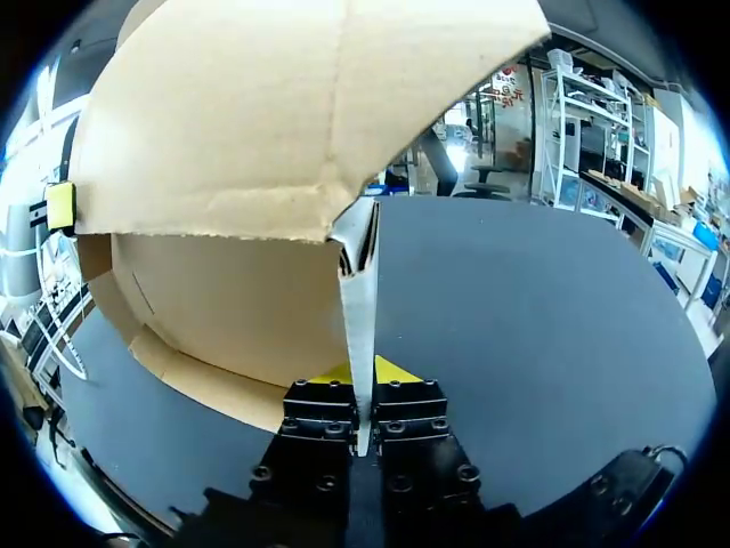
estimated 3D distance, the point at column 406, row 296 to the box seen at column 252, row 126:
215 mm
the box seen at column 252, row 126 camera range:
37 mm
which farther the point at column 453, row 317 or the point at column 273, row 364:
the point at column 453, row 317
